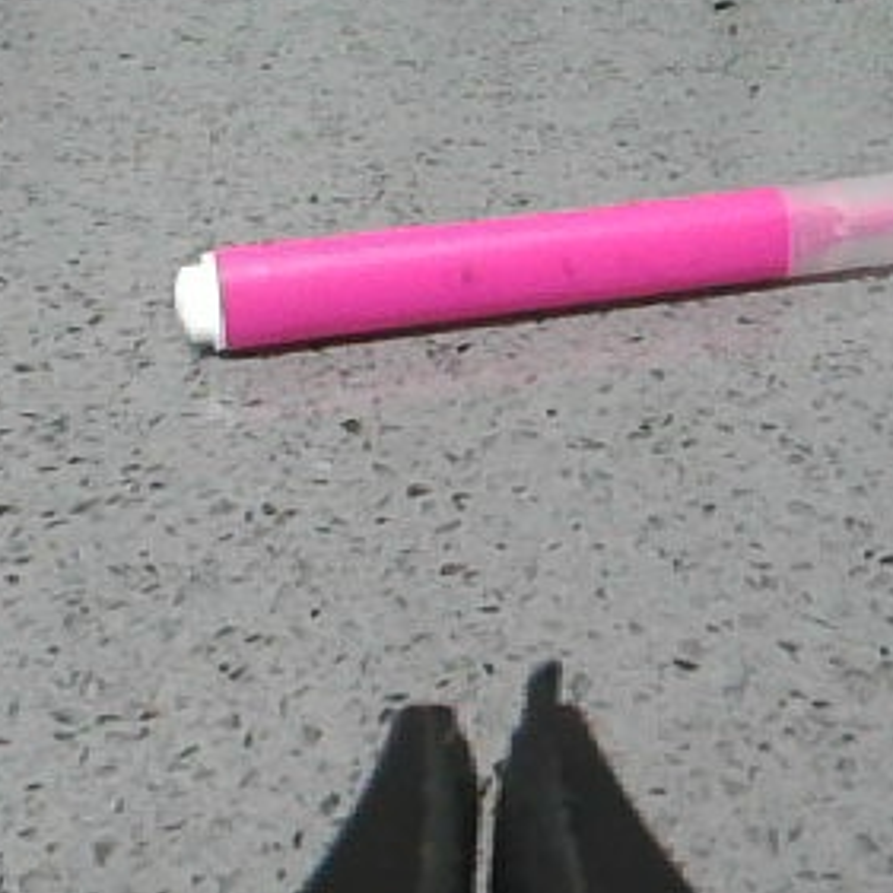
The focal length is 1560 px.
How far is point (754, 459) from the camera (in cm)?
22.0
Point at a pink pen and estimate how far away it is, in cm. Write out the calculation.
Position in the image: (532, 262)
Edges: (577, 209), (588, 304)
Size in the image = sqrt((588 - 577)^2 + (304 - 209)^2) = 96 px
Real size: about 1.5 cm
Distance = focal length * real size / size in the image = 1560 * 1.5 / 96 = 24.4 cm
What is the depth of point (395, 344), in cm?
24.5
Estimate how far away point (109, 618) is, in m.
0.20
